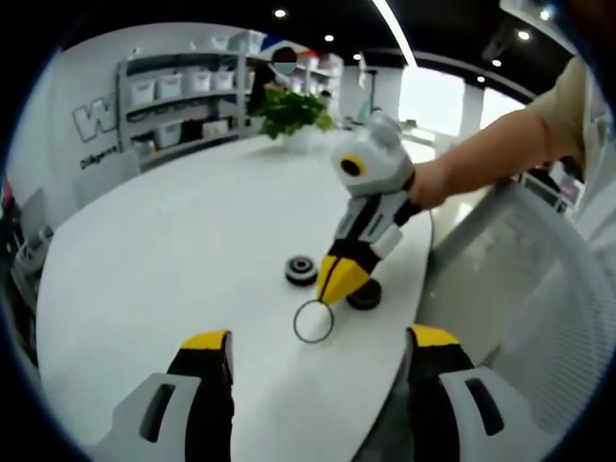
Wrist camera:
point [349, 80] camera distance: 168.8 in.
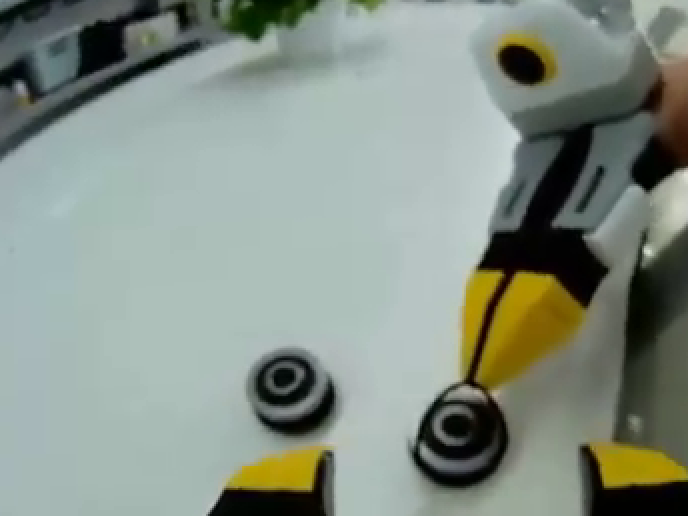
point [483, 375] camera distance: 5.9 in.
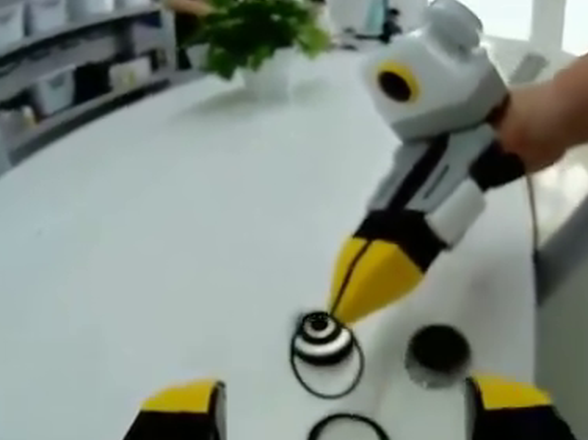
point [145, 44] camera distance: 94.5 in.
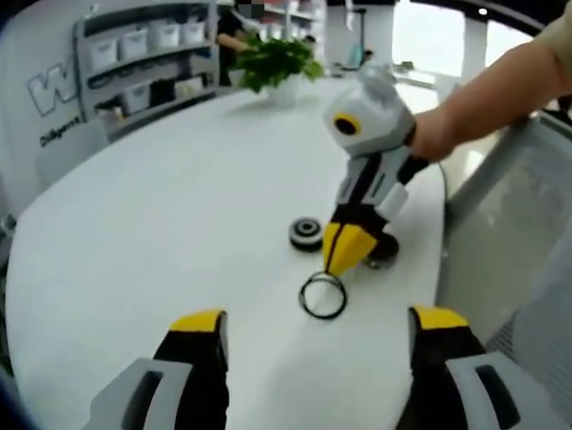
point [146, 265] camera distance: 10.0 in.
